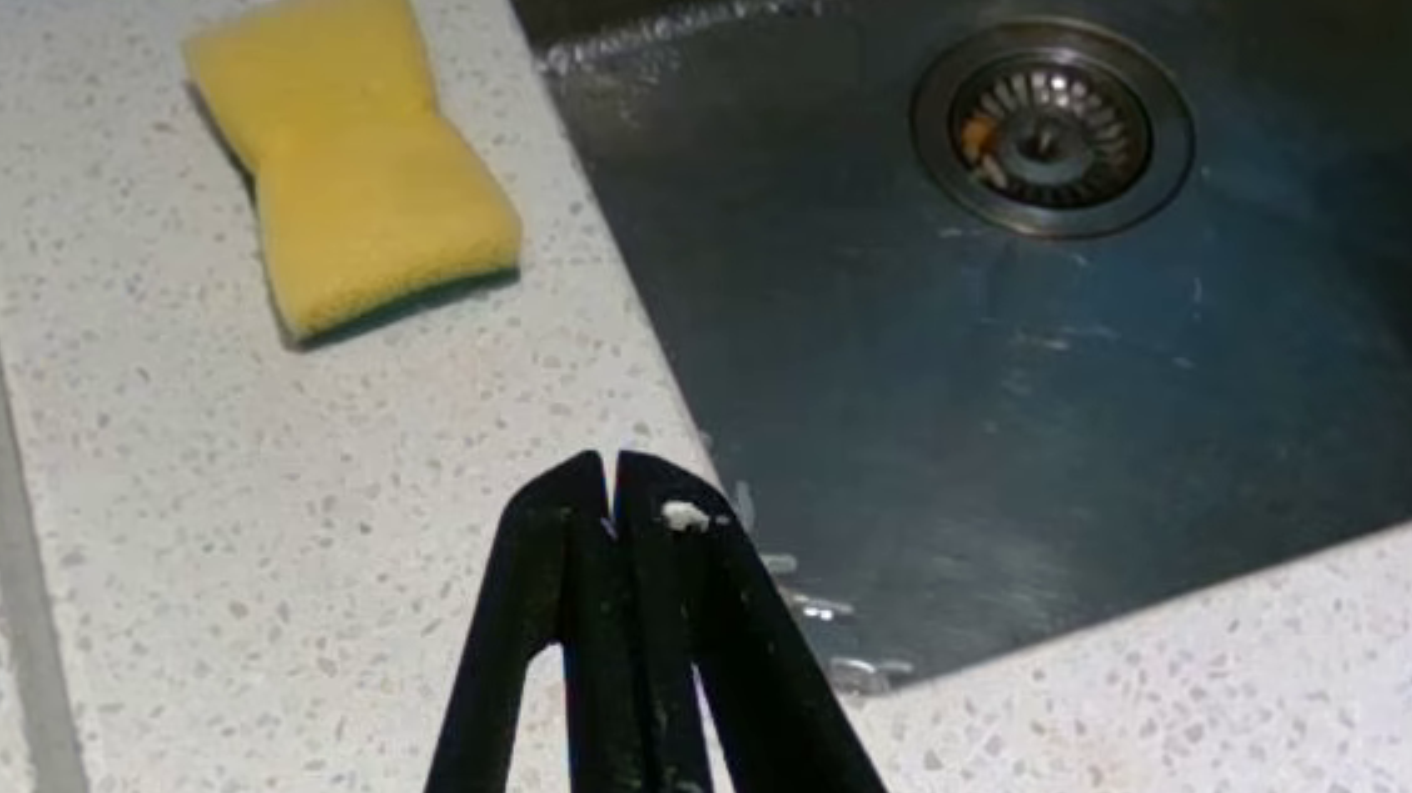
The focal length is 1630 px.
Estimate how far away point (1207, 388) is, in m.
0.632
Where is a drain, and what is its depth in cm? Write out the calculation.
Location: (1052, 121)
Endpoints: (915, 128), (1190, 128)
Span in pixels = 1190 - 915 = 275 px
Actual span ~ 11.6 cm
Depth = focal length * actual span / span in pixels = 1630 * 11.6 / 275 = 68.8 cm
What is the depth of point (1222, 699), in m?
0.341
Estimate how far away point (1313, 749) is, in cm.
33.6
